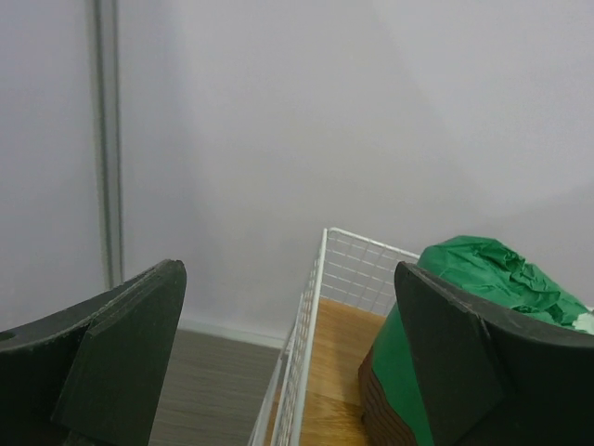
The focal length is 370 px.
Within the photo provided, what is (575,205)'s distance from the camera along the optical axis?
0.594m

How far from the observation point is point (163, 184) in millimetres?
607

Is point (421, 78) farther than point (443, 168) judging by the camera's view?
No

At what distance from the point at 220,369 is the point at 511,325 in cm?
69.6

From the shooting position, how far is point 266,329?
2.572ft

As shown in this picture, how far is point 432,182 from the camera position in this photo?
1.918 ft

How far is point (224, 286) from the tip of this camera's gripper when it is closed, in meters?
0.604

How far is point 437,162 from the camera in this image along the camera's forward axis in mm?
566

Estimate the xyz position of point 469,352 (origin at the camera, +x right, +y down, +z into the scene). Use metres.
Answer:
(0.042, 0.031, 0.088)

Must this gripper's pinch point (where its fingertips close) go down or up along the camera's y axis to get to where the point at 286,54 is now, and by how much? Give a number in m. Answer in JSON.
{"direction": "up", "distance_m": 0.250}

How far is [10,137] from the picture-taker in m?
0.368

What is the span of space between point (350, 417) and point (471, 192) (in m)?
0.469

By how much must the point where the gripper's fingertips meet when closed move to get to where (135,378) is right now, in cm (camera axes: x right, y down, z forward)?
(-4.3, 2.6, -4.6)

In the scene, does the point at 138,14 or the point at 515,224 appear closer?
the point at 138,14

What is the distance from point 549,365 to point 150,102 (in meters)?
0.576

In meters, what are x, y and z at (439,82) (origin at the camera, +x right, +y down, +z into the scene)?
(0.197, -0.199, 0.504)

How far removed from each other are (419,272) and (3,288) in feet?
1.559

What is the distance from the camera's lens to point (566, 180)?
57.2 cm

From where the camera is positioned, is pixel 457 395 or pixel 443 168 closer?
pixel 457 395

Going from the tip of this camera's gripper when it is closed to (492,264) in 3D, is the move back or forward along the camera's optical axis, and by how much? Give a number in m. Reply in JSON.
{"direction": "forward", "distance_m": 0.046}

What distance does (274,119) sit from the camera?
0.541 meters

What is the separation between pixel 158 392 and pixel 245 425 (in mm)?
582

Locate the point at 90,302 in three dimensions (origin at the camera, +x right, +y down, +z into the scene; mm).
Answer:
(-57, 21, 99)

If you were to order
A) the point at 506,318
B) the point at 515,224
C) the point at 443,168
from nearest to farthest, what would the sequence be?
the point at 506,318
the point at 443,168
the point at 515,224

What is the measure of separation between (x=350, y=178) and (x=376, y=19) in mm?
227

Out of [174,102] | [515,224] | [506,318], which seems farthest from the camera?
[515,224]

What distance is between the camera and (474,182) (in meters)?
0.581
